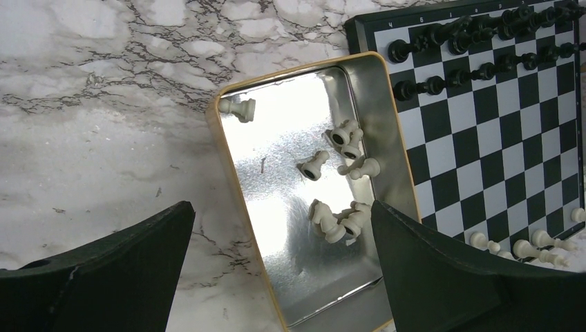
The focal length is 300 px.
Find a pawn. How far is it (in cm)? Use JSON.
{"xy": [369, 169], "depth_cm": 23.9}
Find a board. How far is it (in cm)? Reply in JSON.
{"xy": [493, 131], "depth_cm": 28.4}
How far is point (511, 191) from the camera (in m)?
0.304
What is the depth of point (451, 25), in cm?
23.2
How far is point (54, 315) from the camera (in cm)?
6.2
